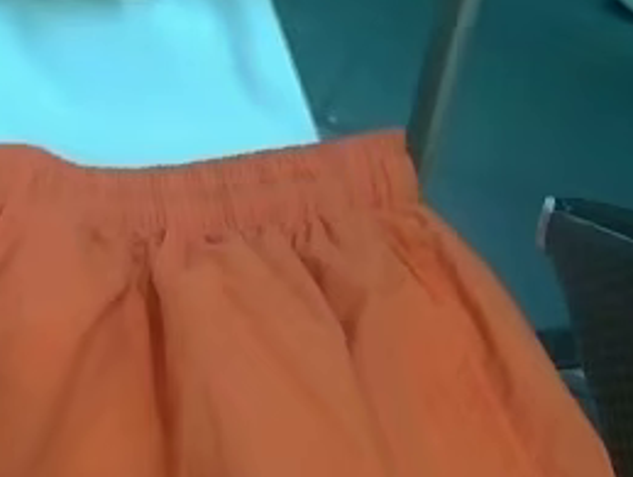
Which is farther out, the spot at pixel [590, 250] or the spot at pixel [218, 40]? Reply in plain English.
Answer:
Probably the spot at pixel [218, 40].
I need the actual distance from the spot at pixel [96, 179] to the spot at pixel [590, 250], not the on-screen one. Answer in millimetres. Reply in plain English.
Answer:
Somewhere around 216 millimetres.
How far off is the spot at pixel [218, 40] from the spot at pixel [609, 429], in millimetres? Reply in plain English.
Answer:
307 millimetres
does the spot at pixel [96, 179] sit closer to the lens than the spot at pixel [160, 62] does
Answer:
Yes.
